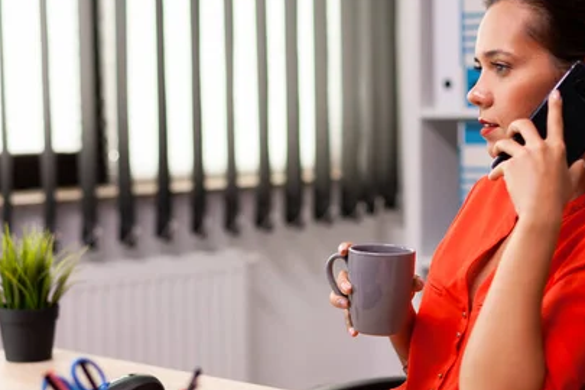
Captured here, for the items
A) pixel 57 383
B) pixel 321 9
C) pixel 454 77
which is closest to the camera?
pixel 57 383

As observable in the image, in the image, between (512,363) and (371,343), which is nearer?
(512,363)

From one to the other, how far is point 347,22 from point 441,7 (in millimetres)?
645

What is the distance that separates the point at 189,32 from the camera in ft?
10.2

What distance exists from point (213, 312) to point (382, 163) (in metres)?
0.78

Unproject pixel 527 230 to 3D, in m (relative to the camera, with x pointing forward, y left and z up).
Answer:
(1.40, -0.28, -0.04)

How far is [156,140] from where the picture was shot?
308 centimetres

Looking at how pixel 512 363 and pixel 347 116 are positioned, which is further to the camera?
pixel 347 116

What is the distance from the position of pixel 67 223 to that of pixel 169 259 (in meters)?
0.32

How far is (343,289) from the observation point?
4.99ft

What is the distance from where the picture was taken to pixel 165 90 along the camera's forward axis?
3.06m

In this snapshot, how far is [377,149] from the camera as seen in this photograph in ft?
11.9

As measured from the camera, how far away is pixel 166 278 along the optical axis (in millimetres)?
3112

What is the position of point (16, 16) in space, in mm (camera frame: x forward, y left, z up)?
(2804, 664, 430)

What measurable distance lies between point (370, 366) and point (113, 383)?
2.34m

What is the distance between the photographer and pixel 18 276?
1.80 metres

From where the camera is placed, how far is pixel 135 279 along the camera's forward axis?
3031 millimetres

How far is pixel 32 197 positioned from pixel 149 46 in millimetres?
506

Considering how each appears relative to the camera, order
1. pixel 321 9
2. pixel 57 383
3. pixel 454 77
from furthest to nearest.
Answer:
pixel 321 9 > pixel 454 77 > pixel 57 383

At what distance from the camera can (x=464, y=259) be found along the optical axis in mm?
1773

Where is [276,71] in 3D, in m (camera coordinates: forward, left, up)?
(3.37, 0.05, 0.35)

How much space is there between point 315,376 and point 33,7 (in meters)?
1.48

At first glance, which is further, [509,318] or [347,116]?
[347,116]
